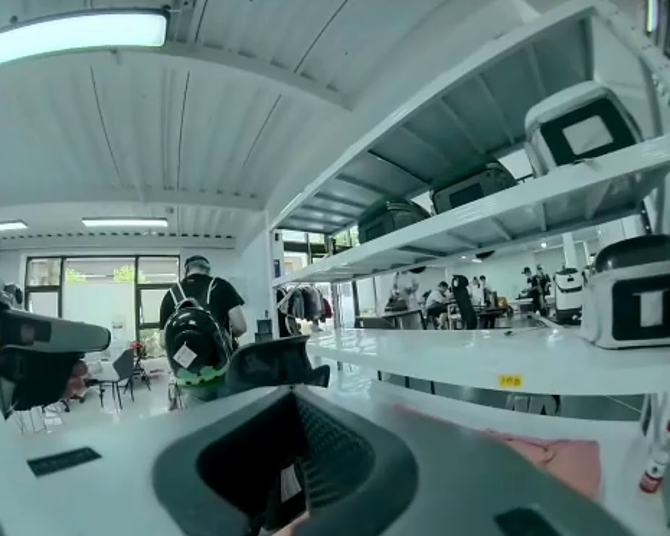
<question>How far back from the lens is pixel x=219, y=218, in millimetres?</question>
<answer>3423mm.</answer>
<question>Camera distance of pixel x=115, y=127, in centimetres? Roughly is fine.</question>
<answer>116cm.</answer>
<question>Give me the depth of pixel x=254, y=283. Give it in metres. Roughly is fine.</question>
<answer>4.50m.</answer>
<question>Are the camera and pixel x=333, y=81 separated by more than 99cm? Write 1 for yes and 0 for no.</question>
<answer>1</answer>
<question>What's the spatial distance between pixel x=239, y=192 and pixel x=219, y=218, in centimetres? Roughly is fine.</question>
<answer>91cm.</answer>
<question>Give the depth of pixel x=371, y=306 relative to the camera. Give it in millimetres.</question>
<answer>6459mm.</answer>
